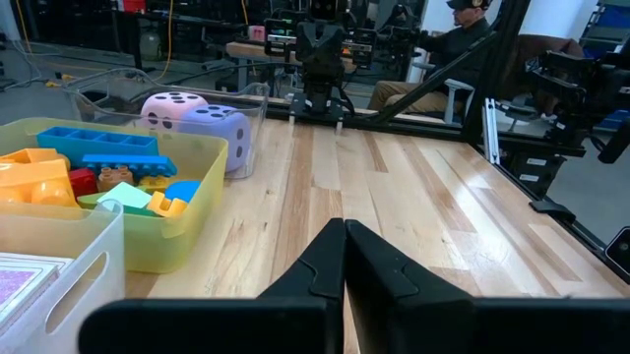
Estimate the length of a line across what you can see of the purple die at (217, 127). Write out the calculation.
True size ~ 9.7 cm
Edges: (194, 107), (247, 153)
Size in the image = sqrt((247 - 194)**2 + (153 - 107)**2) = 70 px
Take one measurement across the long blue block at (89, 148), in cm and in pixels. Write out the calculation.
True size ~ 12.1 cm
Edges: (38, 143), (144, 155)
Size in the image = sqrt((144 - 38)**2 + (155 - 143)**2) = 107 px
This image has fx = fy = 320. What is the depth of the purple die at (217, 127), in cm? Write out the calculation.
Depth = focal length * true size / size in the image = 320 * 9.7 / 70 = 44.3 cm
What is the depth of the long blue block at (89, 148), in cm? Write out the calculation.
Depth = focal length * true size / size in the image = 320 * 12.1 / 107 = 36.2 cm
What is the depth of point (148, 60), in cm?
403.1
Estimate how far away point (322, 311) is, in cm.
3.4
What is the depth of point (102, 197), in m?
0.304
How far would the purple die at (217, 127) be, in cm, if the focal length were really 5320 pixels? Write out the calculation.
Depth = focal length * true size / size in the image = 5320 * 9.7 / 70 = 737.2 cm
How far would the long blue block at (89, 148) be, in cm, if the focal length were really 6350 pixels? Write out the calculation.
Depth = focal length * true size / size in the image = 6350 * 12.1 / 107 = 718.1 cm
